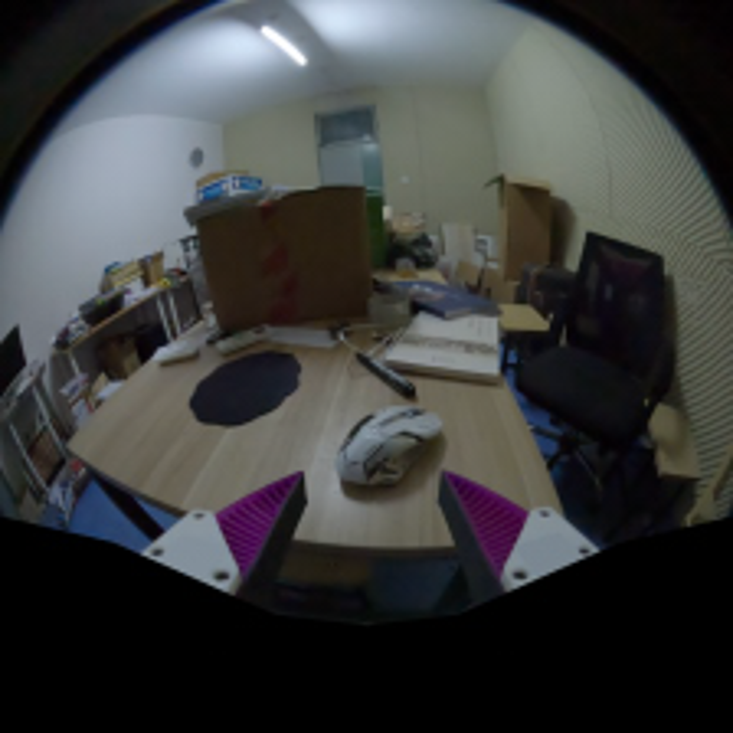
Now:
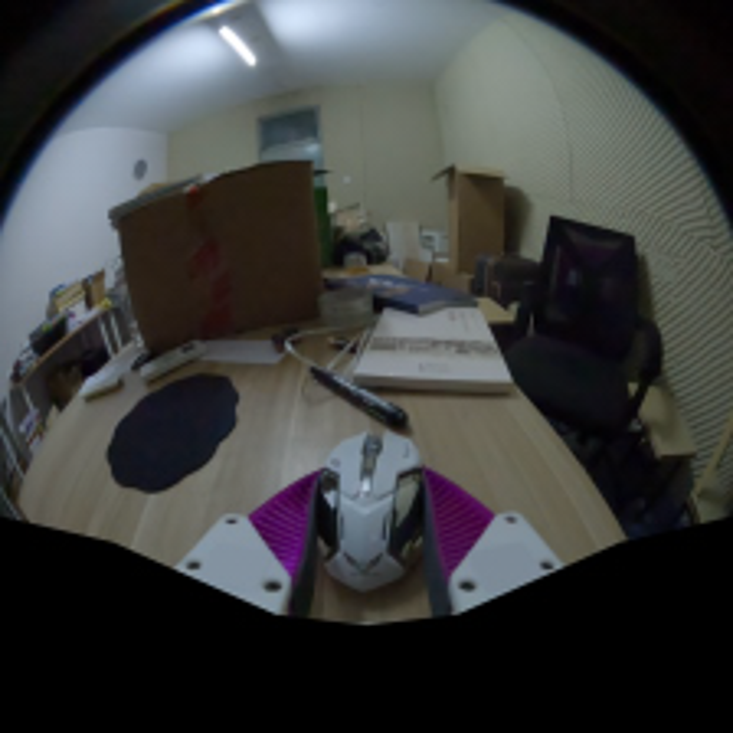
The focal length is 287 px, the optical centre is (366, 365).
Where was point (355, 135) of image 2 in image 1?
[411, 137]
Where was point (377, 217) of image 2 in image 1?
[433, 219]
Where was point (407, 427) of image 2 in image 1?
[415, 396]
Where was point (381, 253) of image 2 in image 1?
[429, 259]
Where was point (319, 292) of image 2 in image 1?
[368, 295]
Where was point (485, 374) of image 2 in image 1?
[480, 368]
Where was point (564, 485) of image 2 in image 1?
[515, 450]
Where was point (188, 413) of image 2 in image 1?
[261, 378]
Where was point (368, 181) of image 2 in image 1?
[424, 182]
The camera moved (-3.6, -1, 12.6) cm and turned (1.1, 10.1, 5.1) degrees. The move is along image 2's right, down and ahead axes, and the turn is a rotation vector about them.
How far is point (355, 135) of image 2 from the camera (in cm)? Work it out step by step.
In image 1: (411, 137)
Lens distortion: too large to triangulate
Depth by eye ≈ 272.7 cm
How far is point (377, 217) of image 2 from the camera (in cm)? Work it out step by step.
In image 1: (433, 219)
Lens distortion: too large to triangulate
Depth by eye ≈ 326.6 cm
